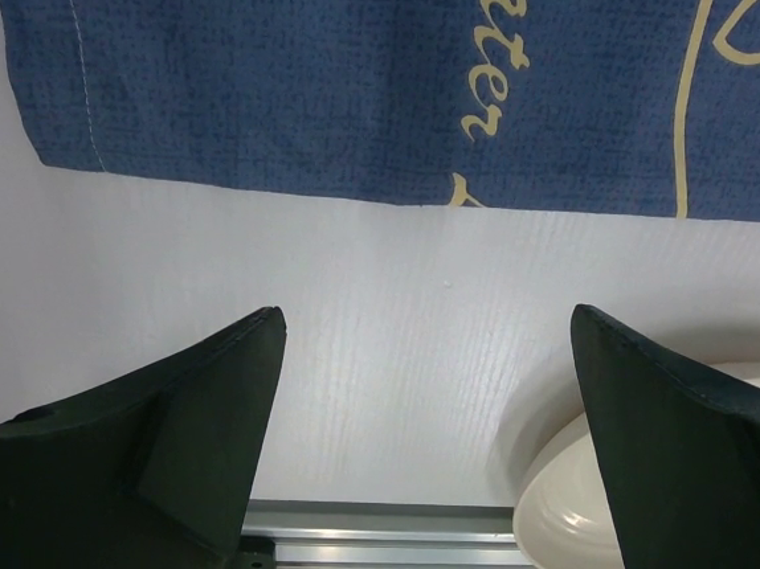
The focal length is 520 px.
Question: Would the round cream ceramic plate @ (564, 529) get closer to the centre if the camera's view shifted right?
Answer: yes

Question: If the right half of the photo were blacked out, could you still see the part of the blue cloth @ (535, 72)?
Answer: no

